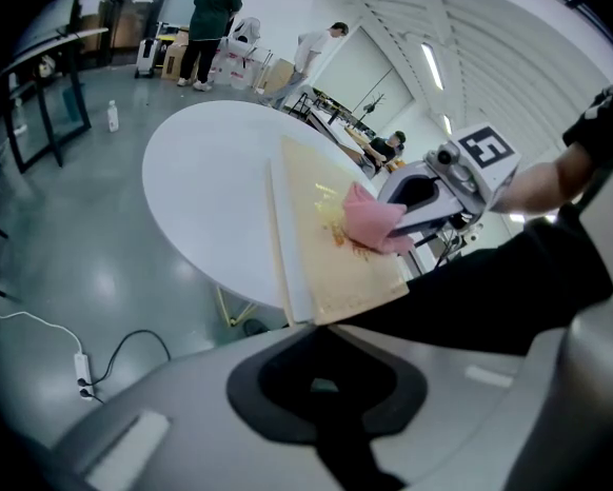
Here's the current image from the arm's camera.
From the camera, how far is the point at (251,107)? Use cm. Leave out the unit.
30.1
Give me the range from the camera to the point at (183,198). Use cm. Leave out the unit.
13.8
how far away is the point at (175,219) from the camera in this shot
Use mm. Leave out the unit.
125
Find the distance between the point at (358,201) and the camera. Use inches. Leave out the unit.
5.6
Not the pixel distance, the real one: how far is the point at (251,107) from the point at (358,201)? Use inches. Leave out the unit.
14.8
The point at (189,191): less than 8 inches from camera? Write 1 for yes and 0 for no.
1
